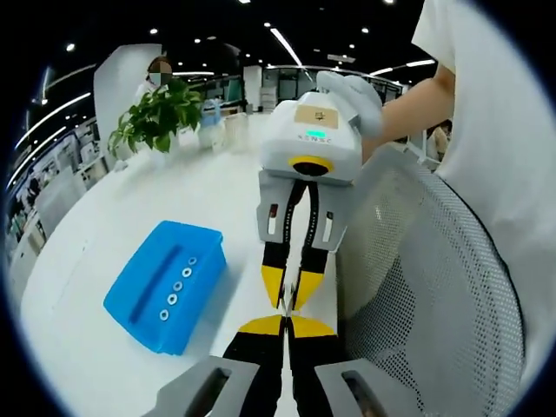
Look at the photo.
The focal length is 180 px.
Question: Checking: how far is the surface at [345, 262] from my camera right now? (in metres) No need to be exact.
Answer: 0.27 m from the camera.

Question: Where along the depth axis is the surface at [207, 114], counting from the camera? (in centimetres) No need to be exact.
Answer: Looks like 58 cm.

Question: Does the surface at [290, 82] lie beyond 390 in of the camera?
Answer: No

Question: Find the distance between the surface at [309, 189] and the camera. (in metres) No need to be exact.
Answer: Close to 0.16 m.

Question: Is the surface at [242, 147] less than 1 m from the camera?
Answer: Yes

